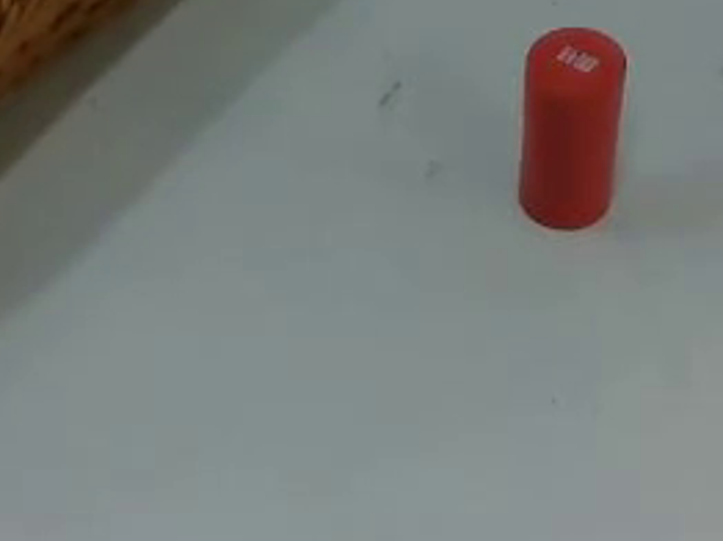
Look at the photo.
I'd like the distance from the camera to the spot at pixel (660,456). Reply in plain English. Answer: The depth of the spot at pixel (660,456) is 46.5 cm.
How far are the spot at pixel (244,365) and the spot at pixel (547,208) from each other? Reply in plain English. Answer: The direct distance between the spot at pixel (244,365) and the spot at pixel (547,208) works out to 10.6 cm.
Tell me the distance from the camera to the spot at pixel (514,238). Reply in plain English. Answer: The estimated depth of the spot at pixel (514,238) from the camera is 52.0 cm.
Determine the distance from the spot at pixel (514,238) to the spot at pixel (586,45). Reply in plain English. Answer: The straight-line distance between the spot at pixel (514,238) and the spot at pixel (586,45) is 6.7 cm.
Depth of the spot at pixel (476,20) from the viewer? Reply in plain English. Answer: Measured from the camera, the spot at pixel (476,20) is 58.7 cm away.
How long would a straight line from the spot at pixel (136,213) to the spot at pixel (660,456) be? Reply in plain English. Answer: A straight line from the spot at pixel (136,213) to the spot at pixel (660,456) would be 18.1 cm long.
